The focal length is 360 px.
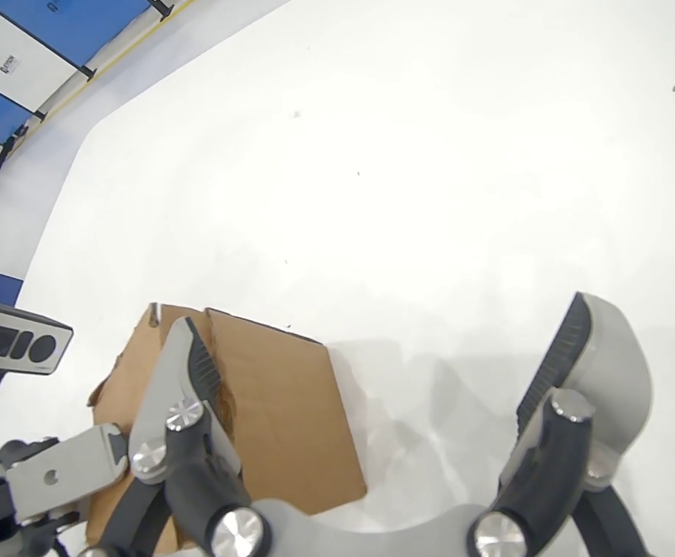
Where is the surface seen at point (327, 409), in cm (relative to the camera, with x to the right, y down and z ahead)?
(-0.3, 6.3, 16.8)

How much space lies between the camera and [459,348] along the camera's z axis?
16.4 cm

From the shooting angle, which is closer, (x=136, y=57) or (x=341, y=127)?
(x=341, y=127)

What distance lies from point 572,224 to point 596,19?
129mm

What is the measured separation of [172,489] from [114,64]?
15.865 feet

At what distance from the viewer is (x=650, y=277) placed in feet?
0.44

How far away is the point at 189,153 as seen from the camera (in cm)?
40.2

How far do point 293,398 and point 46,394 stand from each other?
37.6cm

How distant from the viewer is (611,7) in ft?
0.62

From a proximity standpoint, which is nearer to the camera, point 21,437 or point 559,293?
point 559,293

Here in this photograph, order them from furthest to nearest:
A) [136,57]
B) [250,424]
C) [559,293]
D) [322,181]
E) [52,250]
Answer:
[136,57] > [52,250] > [322,181] > [559,293] > [250,424]

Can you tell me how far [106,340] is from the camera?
1.140ft

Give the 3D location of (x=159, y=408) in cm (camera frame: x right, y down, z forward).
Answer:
(-4.1, 3.0, 8.4)

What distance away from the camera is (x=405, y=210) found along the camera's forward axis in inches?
8.41

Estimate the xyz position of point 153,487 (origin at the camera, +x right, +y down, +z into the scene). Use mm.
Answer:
(-38, 44, 74)

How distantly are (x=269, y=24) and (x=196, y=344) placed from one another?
43.8 centimetres

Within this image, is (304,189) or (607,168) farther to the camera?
(304,189)

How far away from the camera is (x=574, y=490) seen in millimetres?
61

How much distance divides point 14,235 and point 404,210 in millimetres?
4212

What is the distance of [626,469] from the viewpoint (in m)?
0.11

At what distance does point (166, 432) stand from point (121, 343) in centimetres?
29.6

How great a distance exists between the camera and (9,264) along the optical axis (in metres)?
3.02

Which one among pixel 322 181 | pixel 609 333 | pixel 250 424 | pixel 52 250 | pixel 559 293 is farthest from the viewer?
pixel 52 250
